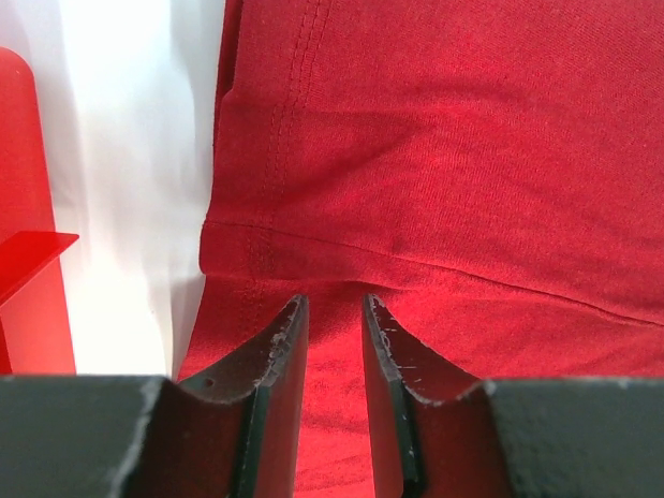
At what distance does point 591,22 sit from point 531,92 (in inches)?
1.14

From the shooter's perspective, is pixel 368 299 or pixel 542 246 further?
pixel 542 246

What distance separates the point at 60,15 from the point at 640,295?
25.4cm

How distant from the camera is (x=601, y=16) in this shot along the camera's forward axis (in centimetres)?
14.1

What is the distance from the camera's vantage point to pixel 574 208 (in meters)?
0.170

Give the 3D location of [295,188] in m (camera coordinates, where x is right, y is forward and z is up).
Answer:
(-0.013, 0.152, 0.023)

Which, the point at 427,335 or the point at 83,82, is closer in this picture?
the point at 83,82

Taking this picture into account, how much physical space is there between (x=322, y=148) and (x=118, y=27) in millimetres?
74

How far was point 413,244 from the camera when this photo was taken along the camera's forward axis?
0.164m

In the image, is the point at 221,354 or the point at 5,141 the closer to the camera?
the point at 5,141

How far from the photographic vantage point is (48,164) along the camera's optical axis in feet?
0.469

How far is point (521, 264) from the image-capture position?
17.4 cm

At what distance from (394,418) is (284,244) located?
9.8cm

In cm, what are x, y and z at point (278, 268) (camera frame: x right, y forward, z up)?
(-2.0, 16.0, -0.7)

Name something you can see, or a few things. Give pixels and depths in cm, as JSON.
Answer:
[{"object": "red cloth", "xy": [453, 156], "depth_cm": 15.5}]

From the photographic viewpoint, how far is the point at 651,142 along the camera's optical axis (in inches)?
6.40

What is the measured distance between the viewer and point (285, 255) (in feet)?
0.521

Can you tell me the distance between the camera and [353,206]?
157 mm
